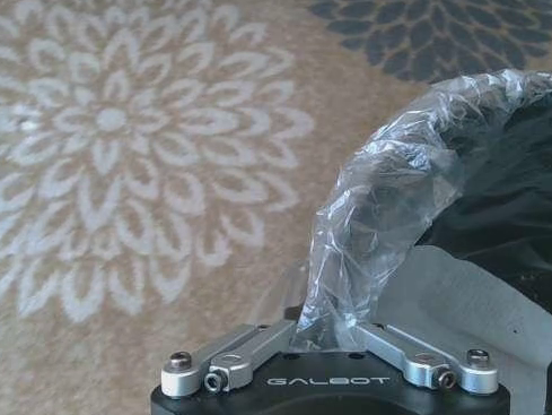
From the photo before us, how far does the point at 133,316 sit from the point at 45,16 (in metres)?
0.391

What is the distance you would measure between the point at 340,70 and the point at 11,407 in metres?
0.488

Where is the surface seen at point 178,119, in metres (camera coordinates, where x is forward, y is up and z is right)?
(0.507, 0.100, -0.110)

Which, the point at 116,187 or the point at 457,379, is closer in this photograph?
the point at 457,379

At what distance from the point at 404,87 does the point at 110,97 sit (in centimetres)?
35.1

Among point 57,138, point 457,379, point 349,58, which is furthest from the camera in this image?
point 349,58

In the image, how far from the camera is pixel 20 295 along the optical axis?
1.389 feet

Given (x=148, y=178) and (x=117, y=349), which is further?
(x=148, y=178)

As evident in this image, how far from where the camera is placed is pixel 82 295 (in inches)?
16.79

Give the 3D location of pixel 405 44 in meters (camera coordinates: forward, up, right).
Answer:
(0.571, 0.211, 0.169)

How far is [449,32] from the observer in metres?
0.584

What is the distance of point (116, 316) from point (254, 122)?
0.252 m

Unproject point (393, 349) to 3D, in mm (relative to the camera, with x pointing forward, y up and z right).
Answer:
(138, -45, 37)

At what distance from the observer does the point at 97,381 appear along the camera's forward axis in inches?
15.68

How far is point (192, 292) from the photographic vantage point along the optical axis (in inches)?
17.06

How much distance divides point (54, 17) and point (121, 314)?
38.2 cm

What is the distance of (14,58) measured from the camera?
0.527 meters

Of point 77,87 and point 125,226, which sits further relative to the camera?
point 77,87

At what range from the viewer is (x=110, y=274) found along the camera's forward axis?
43.6cm

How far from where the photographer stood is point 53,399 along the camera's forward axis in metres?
0.390

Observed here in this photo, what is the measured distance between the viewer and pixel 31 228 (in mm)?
449

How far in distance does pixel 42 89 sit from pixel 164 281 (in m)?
0.269

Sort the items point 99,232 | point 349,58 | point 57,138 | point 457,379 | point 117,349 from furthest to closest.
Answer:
1. point 349,58
2. point 57,138
3. point 99,232
4. point 117,349
5. point 457,379
